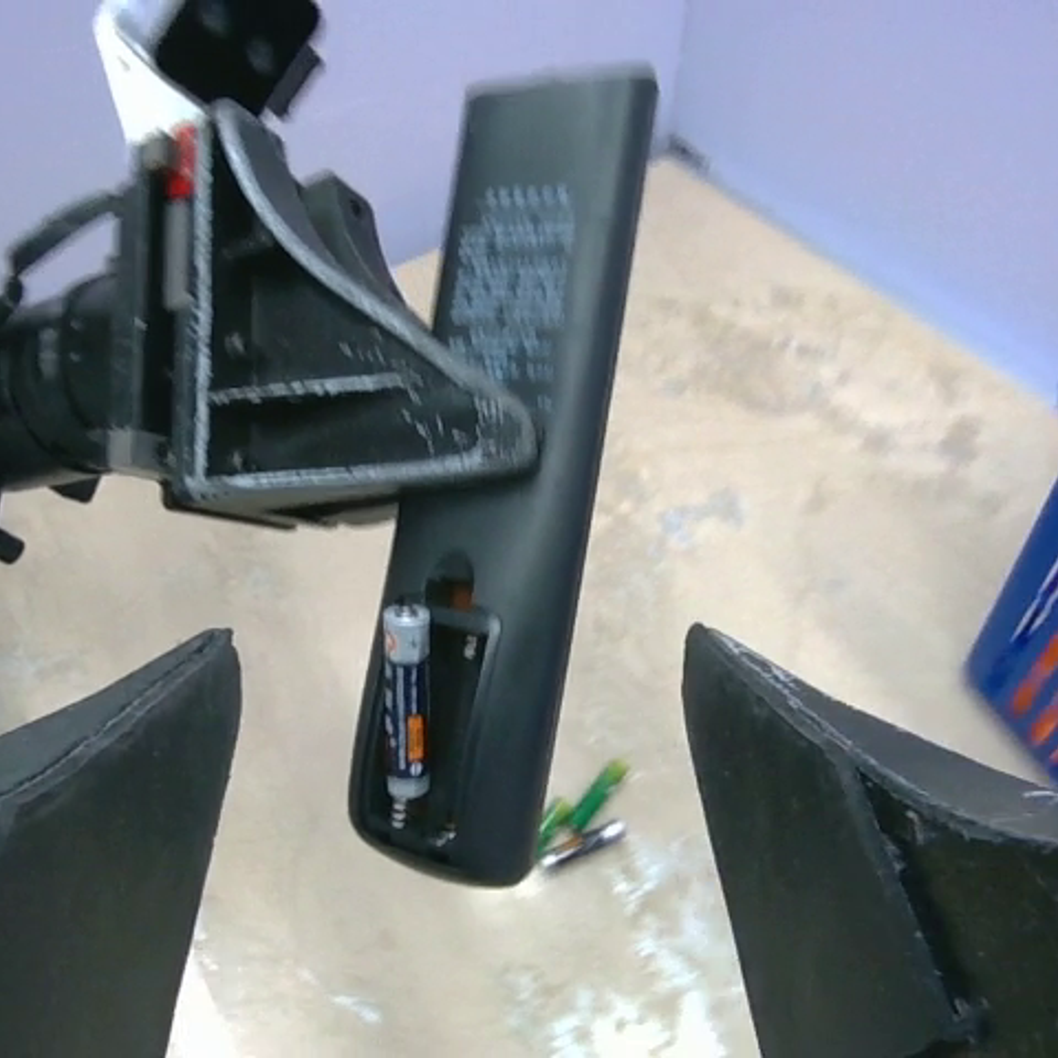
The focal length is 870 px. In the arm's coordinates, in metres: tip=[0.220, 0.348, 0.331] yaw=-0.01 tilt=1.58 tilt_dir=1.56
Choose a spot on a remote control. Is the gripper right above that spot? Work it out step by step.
Remote control: pixel (494, 552)
Where the gripper would land: (465, 766)
Offset right in the image ~ 0.007 m
Offset up in the image ~ 0.036 m
Image right, in the arm's axes = (cos(yaw), sin(yaw)) = (cos(-0.01), sin(-0.01)) = (1.000, -0.010)
Image up, in the arm's axes = (-sin(yaw), cos(yaw)) = (0.010, 1.000)
Move = offset right * image right + offset up * image up = 0.007 * (1.000, -0.010) + 0.036 * (0.010, 1.000) = (0.007, 0.036) m
Goal = tip + move = (0.220, 0.348) + (0.007, 0.036) = (0.227, 0.384) m
Distance to move = sqrt(0.007**2 + 0.036**2) = 0.037 m
Lined up (within 0.02 m)? 0.037 >= 0.02, so no
